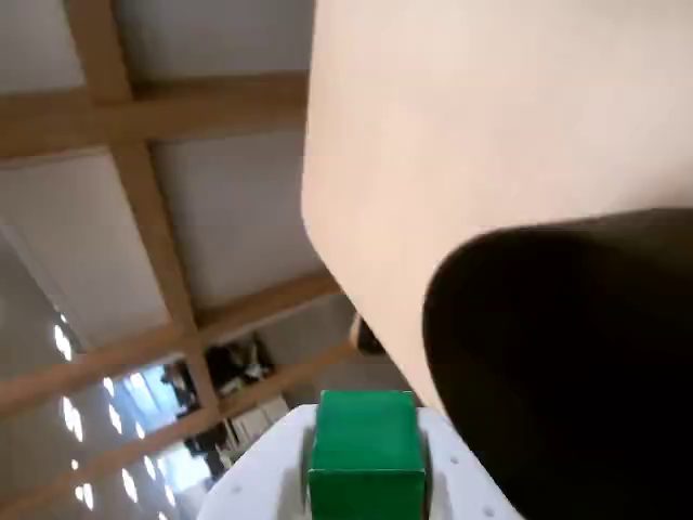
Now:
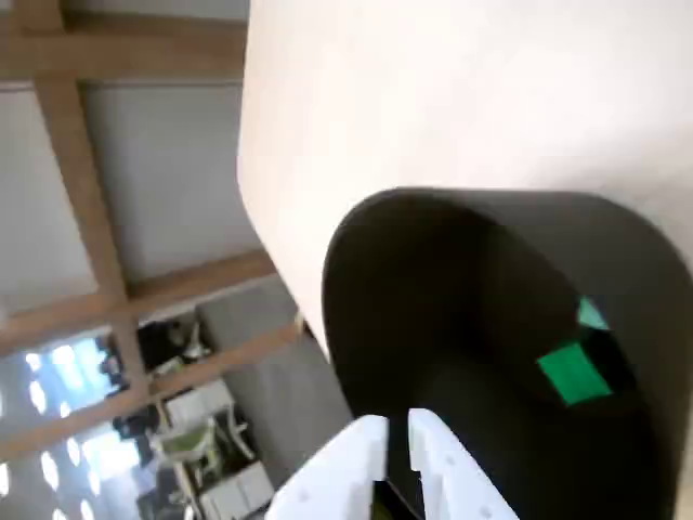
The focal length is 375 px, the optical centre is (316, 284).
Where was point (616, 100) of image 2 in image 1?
out of view
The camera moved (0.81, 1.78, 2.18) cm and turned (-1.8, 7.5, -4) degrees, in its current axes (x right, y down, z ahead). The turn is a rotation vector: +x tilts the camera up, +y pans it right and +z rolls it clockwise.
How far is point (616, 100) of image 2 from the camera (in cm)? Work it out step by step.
Match in image 1: out of view, so can't triangulate
Depth by eye ≈ 14.1 cm
